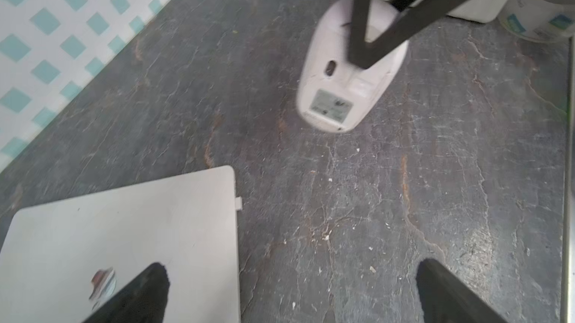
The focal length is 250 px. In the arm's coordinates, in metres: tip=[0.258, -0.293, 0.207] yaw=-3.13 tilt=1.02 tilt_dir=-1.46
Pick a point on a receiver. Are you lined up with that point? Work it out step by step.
Receiver: pixel (239, 202)
Going straight down, the gripper lands at: (319, 289)
Gap right in the image ≈ -0.094 m
Gap up in the image ≈ 0.087 m
Image right, in the arm's axes = (cos(yaw), sin(yaw)) = (cos(-3.13), sin(-3.13)) = (-1.000, -0.012)
Image up, in the arm's axes = (-sin(yaw), cos(yaw)) = (0.012, -1.000)
Move = gap right * image right + gap up * image up = -0.094 * (-1.000, -0.012) + 0.087 * (0.012, -1.000) = (0.095, -0.086) m
Goal = tip + move = (0.258, -0.293) + (0.095, -0.086) = (0.353, -0.379) m
Length of the move = sqrt(0.095^2 + (-0.086)^2) = 0.128 m
Lined up (within 0.02 m)? 0.128 >= 0.02, so no
